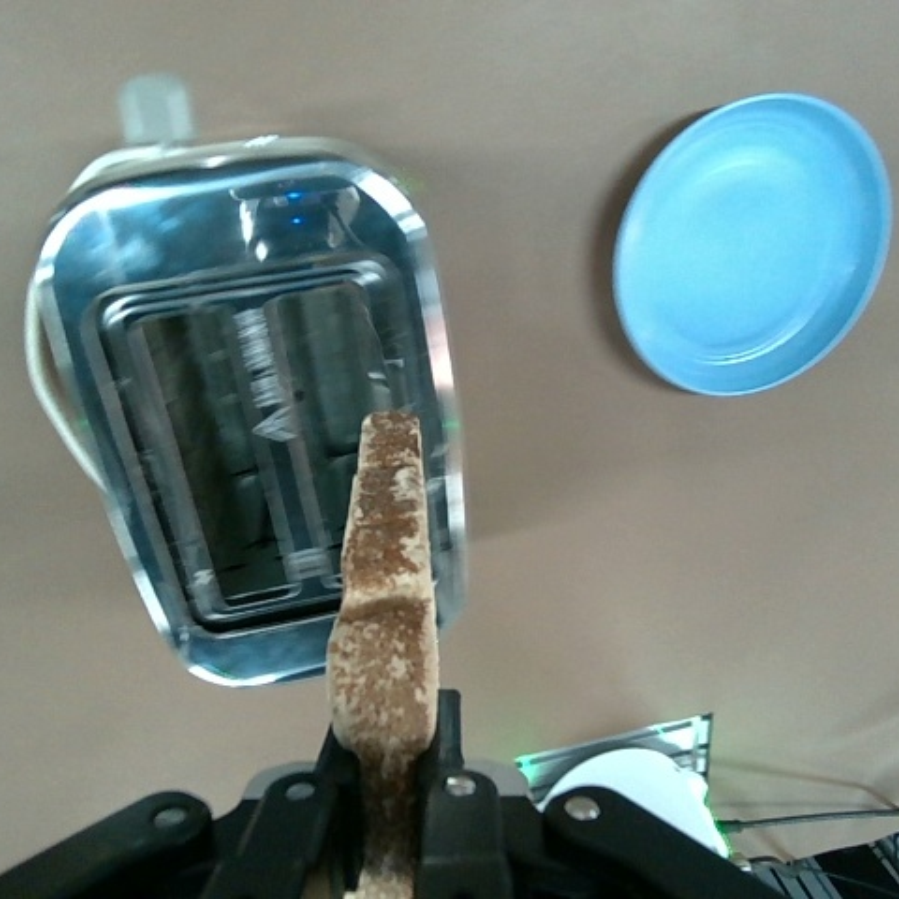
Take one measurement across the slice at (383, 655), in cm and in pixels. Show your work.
Real size ≈ 2.0 cm
Opposite edges: (328, 657), (436, 654)
Apparent size = √((436 − 328)² + (657 − 654)²) = 108 px
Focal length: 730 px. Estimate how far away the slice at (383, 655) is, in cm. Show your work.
Depth = focal length × real size / apparent size = 730 × 2.0 / 108 = 13.5 cm
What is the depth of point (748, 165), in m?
0.48
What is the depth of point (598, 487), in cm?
56.7
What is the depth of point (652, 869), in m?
0.10
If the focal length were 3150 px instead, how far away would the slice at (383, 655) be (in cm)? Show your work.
Depth = focal length × real size / apparent size = 3150 × 2.0 / 108 = 58.3 cm
